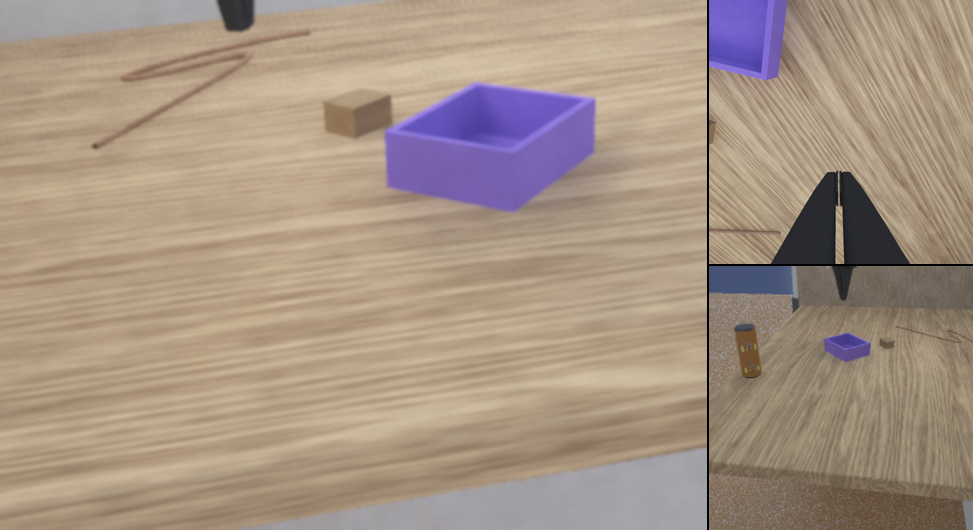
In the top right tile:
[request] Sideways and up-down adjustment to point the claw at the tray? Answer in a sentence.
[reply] Translate 0.095 m to the left and 0.094 m up.
